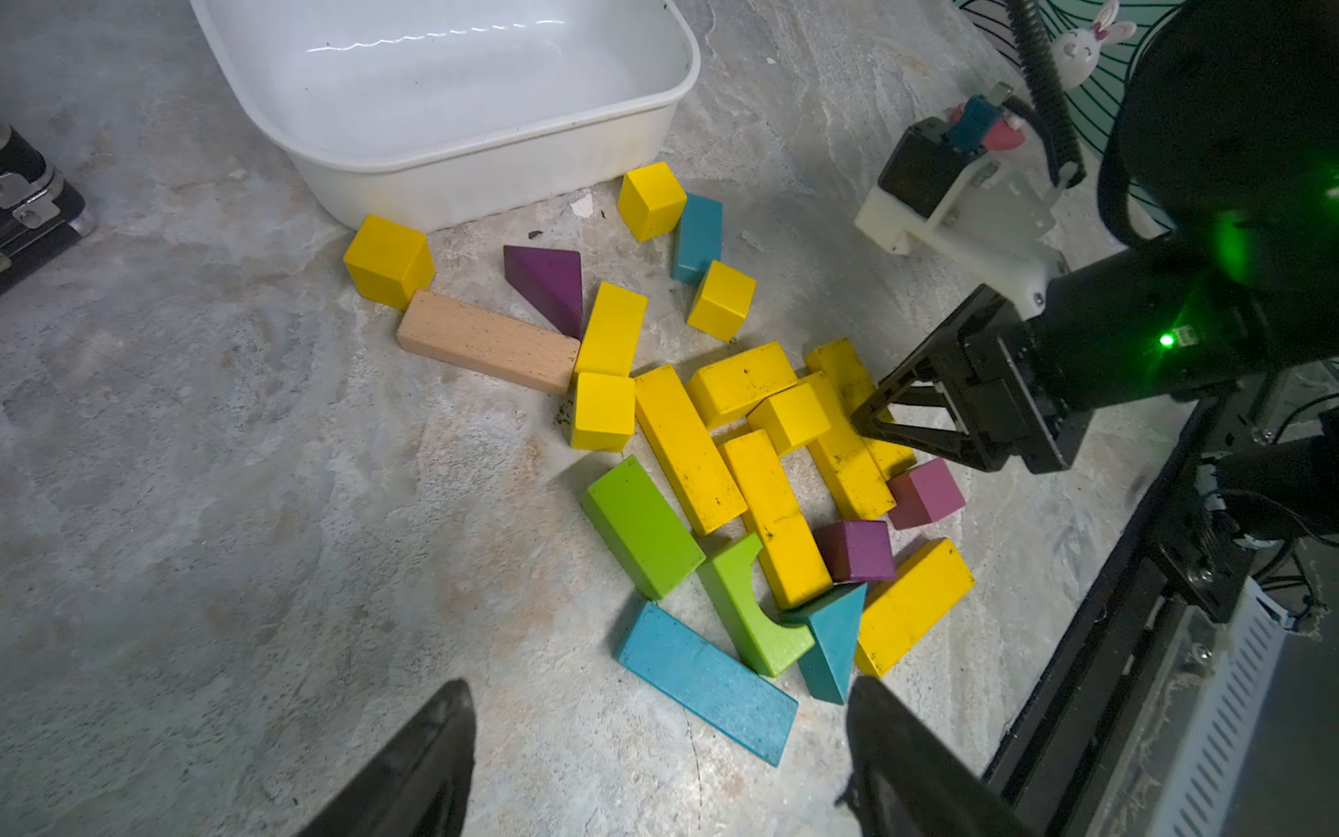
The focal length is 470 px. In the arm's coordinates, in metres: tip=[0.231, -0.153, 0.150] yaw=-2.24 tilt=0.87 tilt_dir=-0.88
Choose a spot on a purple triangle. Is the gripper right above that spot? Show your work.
Purple triangle: at (541, 271)
Where the gripper would land: (591, 653)
Gap right in the picture ≈ -0.039 m
Gap up in the picture ≈ 0.178 m
Picture right, in the arm's axes = (cos(yaw), sin(yaw)) = (cos(-2.24), sin(-2.24)) = (-0.620, -0.784)
Picture up, in the arm's axes = (-sin(yaw), cos(yaw)) = (0.784, -0.620)
Move = gap right · picture right + gap up · picture up = -0.039 · (-0.620, -0.784) + 0.178 · (0.784, -0.620) = (0.164, -0.080) m
Goal = tip + move = (0.231, -0.153) + (0.164, -0.080) = (0.395, -0.233) m
Length of the move = √(0.164² + (-0.080)²) = 0.182 m
Lined up (within 0.02 m)? 0.182 ≥ 0.02, so no
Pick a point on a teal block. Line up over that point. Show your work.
Teal block: at (667, 655)
Where the gripper would land: (591, 653)
Gap right in the picture ≈ 0.034 m
Gap up in the picture ≈ -0.001 m
Picture right, in the arm's axes = (cos(yaw), sin(yaw)) = (cos(-2.24), sin(-2.24)) = (-0.620, -0.784)
Picture up, in the arm's axes = (-sin(yaw), cos(yaw)) = (0.784, -0.620)
Move = gap right · picture right + gap up · picture up = 0.034 · (-0.620, -0.784) + (-0.001) · (0.784, -0.620) = (-0.022, -0.026) m
Goal = tip + move = (0.231, -0.153) + (-0.022, -0.026) = (0.209, -0.179) m
Length of the move = √((-0.022)² + (-0.026)²) = 0.034 m
Lined up before the move (within 0.02 m)? 0.034 ≥ 0.02, so no
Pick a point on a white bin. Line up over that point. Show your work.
White bin: at (443, 111)
Where the gripper would land: (591, 653)
Gap right in the picture ≈ -0.109 m
Gap up in the picture ≈ 0.297 m
Picture right, in the arm's axes = (cos(yaw), sin(yaw)) = (cos(-2.24), sin(-2.24)) = (-0.620, -0.784)
Picture up, in the arm's axes = (-sin(yaw), cos(yaw)) = (0.784, -0.620)
Move = gap right · picture right + gap up · picture up = -0.109 · (-0.620, -0.784) + 0.297 · (0.784, -0.620) = (0.300, -0.099) m
Goal = tip + move = (0.231, -0.153) + (0.300, -0.099) = (0.531, -0.252) m
Length of the move = √(0.300² + (-0.099)²) = 0.316 m
Lined up before the move (within 0.02 m)? 0.316 ≥ 0.02, so no
